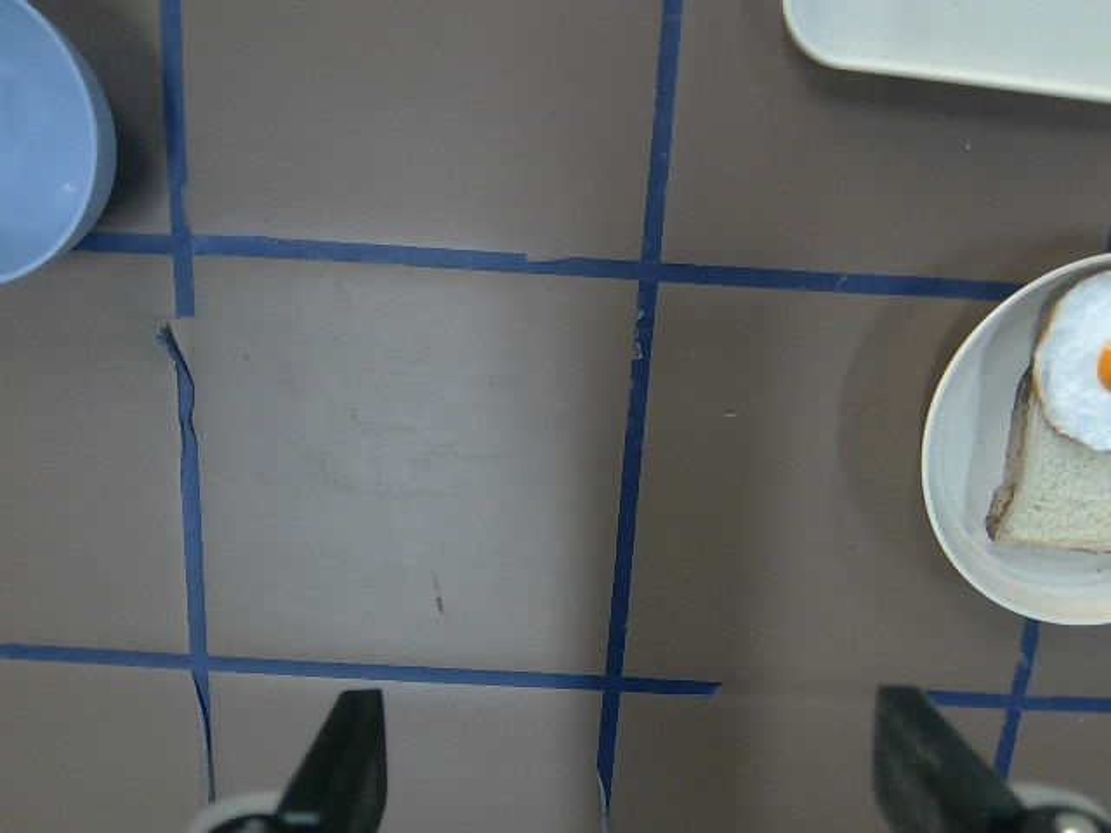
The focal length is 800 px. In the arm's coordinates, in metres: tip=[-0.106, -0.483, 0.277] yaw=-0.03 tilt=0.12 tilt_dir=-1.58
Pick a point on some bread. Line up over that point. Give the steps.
Bread: pixel (1051, 502)
Spot straight below the gripper: (581, 409)
Gap right in the image ≈ 0.250 m
Gap up in the image ≈ -0.050 m
Image right, in the arm's axes = (cos(yaw), sin(yaw)) = (cos(-0.03), sin(-0.03)) = (1.000, -0.030)
Image up, in the arm's axes = (-sin(yaw), cos(yaw)) = (0.030, 1.000)
Move = gap right × image right + gap up × image up = 0.250 × (1.000, -0.030) + (-0.050) × (0.030, 1.000) = (0.248, -0.058) m
Goal = tip + move = (-0.106, -0.483) + (0.248, -0.058) = (0.142, -0.541) m
Distance to move = √(0.248² + (-0.058)²) = 0.255 m
Already lined up (within 0.02 m)? 0.255 ≥ 0.02, so no
